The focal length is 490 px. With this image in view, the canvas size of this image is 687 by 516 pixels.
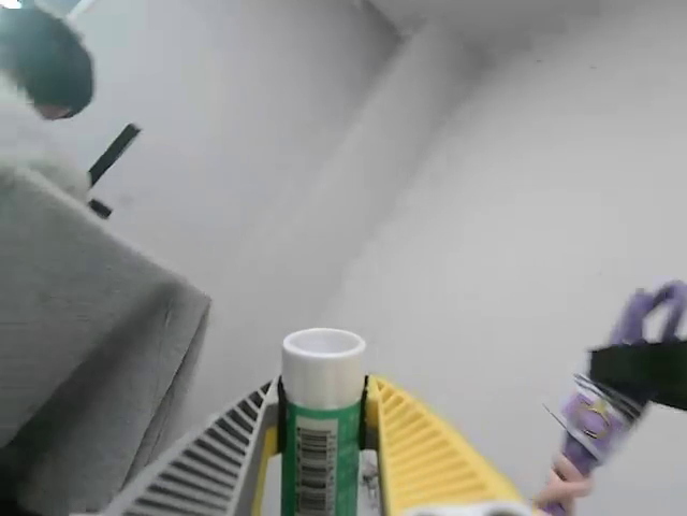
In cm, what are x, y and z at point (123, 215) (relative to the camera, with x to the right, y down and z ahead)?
(-84.1, -15.1, 197.6)

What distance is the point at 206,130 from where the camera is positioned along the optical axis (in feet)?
6.687

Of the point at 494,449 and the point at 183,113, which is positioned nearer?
the point at 494,449

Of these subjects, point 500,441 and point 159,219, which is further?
point 159,219

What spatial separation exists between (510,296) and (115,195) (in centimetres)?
159.4

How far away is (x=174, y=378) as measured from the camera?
0.585m

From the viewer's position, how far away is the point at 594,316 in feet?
2.942

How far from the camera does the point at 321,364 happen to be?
0.111 meters

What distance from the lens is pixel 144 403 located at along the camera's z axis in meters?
0.544

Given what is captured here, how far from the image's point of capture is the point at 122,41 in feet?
6.565

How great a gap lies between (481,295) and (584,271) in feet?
0.754

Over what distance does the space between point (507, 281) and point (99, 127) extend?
171.0 cm

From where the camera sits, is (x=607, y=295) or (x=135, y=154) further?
(x=135, y=154)

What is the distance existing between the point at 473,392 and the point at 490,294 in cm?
23.3

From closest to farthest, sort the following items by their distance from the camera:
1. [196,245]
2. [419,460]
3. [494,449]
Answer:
[419,460]
[494,449]
[196,245]

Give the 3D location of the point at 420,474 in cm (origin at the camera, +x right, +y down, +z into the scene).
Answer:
(1.6, 4.1, 9.0)

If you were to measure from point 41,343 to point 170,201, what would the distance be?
1.616 meters

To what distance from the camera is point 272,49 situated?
2.073 meters

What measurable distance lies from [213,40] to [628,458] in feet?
6.586

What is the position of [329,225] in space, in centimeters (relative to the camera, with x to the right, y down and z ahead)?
(-1.3, -10.0, 176.3)

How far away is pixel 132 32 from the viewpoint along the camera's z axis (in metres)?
2.004

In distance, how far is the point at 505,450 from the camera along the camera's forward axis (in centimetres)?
87.3

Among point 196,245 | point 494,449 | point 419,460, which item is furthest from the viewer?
point 196,245
